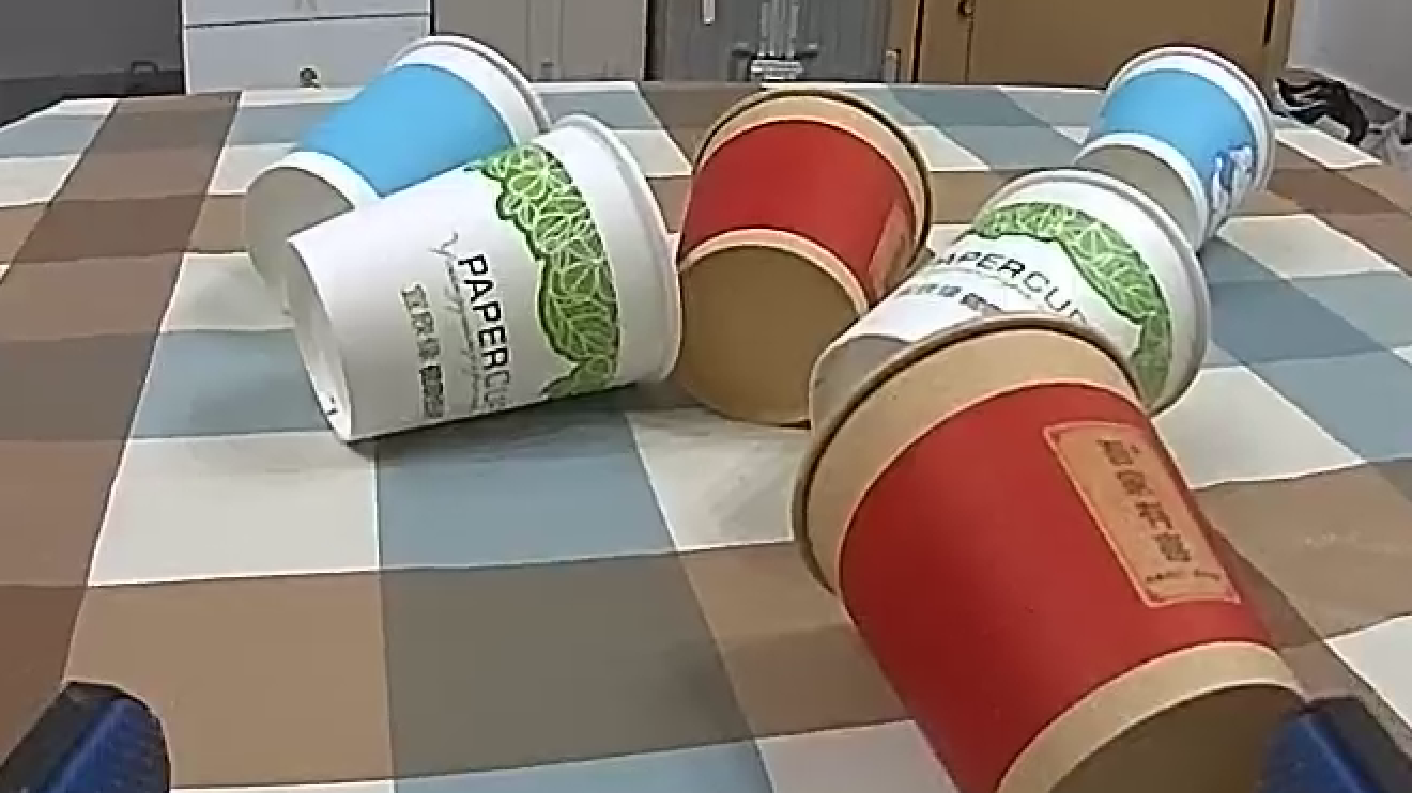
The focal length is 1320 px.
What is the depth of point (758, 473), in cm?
33.1
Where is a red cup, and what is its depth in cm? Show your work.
Pixel: (1000, 522)
Edge pixels: (903, 704), (1197, 509)
Size in pixels = sqrt((1197 - 903)^2 + (704 - 509)^2) = 353 px
Real size ≈ 6.0 cm
Depth = focal length * real size / size in pixels = 1320 * 6.0 / 353 = 22.4 cm
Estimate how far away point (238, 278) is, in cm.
42.9
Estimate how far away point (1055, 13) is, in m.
2.987
